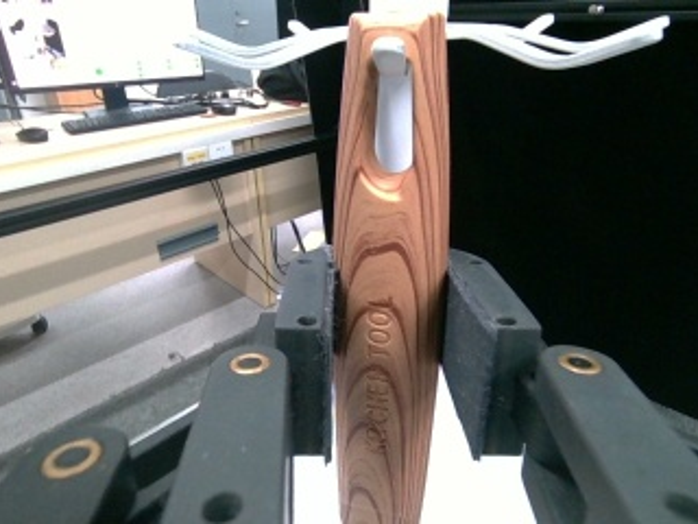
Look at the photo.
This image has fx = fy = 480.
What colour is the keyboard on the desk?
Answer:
The keyboard is black.
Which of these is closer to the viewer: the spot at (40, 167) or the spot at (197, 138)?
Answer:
the spot at (40, 167)
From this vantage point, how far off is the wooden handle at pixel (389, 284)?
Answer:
9.5 cm
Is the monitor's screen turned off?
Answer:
No, it's lit up.
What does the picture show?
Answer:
A dark robotic gripper holds a wood-grained kitchen tool handle hanging from a white hook, with a desk, monitor and keyboard in the background.
